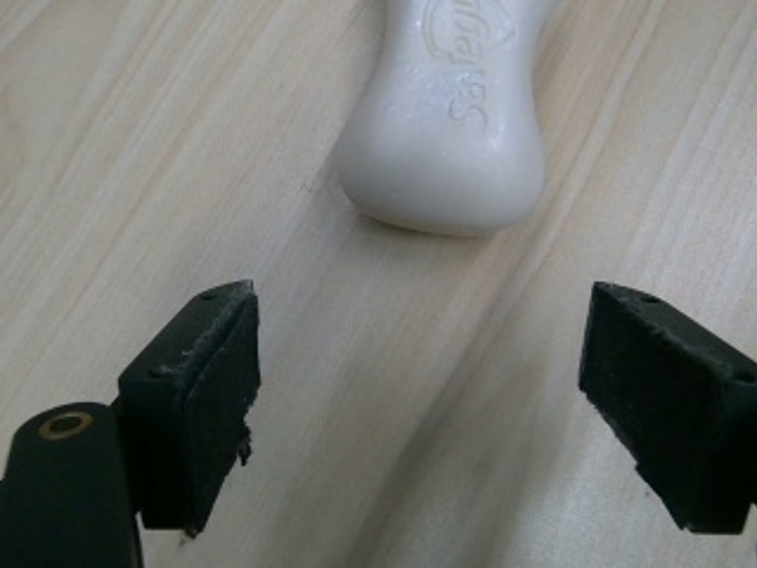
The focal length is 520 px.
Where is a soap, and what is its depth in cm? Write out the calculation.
Location: (455, 117)
Opposite edges: (353, 108), (537, 120)
Size in pixels = √((537 − 353)² + (120 − 108)²) = 184 px
Actual size ≈ 4.5 cm
Distance from the camera = focal length × actual size / size in pixels = 520 × 4.5 / 184 = 12.7 cm
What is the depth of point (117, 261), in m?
0.150
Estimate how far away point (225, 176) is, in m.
0.153
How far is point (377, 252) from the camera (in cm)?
14.5
